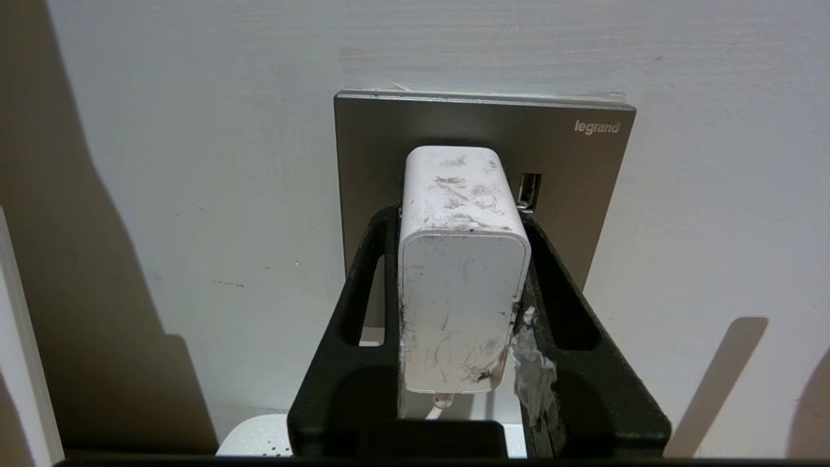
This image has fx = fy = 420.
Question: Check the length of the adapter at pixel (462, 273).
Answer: 0.071m

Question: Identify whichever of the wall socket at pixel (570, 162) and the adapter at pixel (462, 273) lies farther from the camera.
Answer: the wall socket

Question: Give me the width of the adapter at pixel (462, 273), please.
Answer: 0.030m

